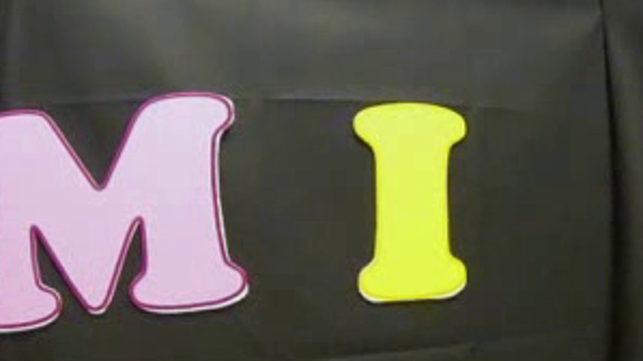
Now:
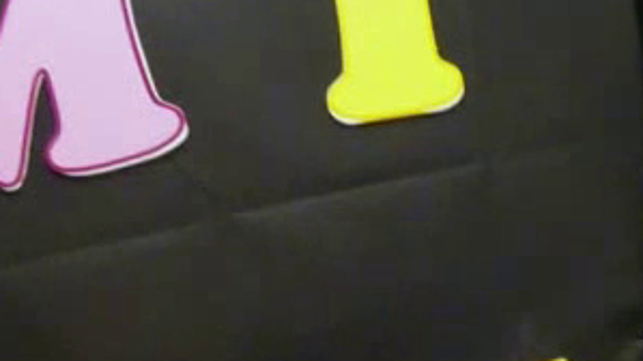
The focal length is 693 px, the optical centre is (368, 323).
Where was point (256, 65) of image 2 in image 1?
[309, 242]
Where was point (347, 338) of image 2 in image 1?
out of view
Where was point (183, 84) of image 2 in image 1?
[249, 251]
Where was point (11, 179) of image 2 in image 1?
[98, 304]
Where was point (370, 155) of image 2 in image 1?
[386, 328]
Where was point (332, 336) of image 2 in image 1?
out of view
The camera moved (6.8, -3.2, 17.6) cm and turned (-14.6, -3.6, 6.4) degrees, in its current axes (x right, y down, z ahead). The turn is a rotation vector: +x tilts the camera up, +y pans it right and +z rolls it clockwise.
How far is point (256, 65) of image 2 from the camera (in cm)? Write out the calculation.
In image 1: (309, 242)
Lens distortion: too large to triangulate
Estimated depth ≈ 67.7 cm
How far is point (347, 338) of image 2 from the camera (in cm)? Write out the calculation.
In image 1: out of view, so can't triangulate
Estimated depth ≈ 81.1 cm
